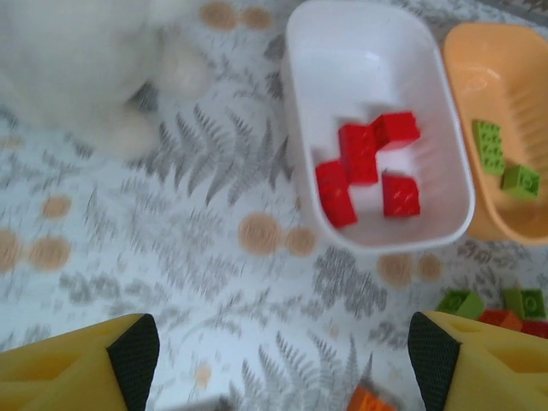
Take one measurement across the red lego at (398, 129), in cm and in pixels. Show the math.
True size ~ 4.5 cm
Endpoints: (375, 134), (417, 126)
Apparent size = sqrt((417 - 375)**2 + (134 - 126)**2) = 43 px
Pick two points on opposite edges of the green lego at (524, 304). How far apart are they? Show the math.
True size ~ 3.1 cm
Endpoints: (524, 289), (524, 318)
Apparent size = 318 - 289 = 29 px
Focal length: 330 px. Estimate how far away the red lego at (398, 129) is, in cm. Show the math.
Distance from the camera = focal length * true size / apparent size = 330 * 4.5 / 43 = 34.5 cm
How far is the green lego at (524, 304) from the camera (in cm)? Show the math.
Distance from the camera = focal length * true size / apparent size = 330 * 3.1 / 29 = 35.3 cm
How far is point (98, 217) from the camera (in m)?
0.285
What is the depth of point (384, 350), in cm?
32.4
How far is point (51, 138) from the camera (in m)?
0.289
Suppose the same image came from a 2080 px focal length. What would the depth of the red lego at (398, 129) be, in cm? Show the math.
Distance from the camera = focal length * true size / apparent size = 2080 * 4.5 / 43 = 217.7 cm
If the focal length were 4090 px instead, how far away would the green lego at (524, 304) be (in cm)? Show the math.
Distance from the camera = focal length * true size / apparent size = 4090 * 3.1 / 29 = 437.2 cm
